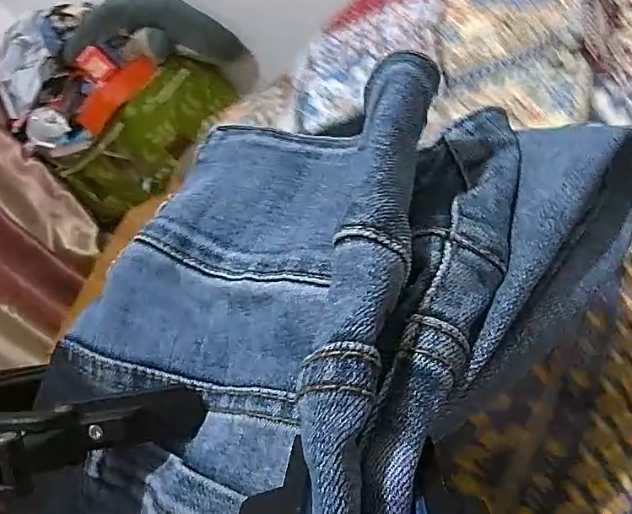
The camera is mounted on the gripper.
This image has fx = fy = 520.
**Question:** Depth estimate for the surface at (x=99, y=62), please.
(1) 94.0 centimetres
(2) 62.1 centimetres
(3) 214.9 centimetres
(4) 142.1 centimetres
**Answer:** 4

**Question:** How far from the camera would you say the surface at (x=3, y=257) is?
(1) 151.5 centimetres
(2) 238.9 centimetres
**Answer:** 1

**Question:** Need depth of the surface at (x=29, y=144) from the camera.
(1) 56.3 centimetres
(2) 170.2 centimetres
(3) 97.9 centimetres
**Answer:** 2

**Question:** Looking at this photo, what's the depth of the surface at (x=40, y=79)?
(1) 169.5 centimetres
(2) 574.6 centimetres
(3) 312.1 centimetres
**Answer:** 1

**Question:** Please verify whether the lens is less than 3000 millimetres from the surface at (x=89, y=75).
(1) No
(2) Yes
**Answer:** 2

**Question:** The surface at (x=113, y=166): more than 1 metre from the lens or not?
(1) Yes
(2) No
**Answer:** 1

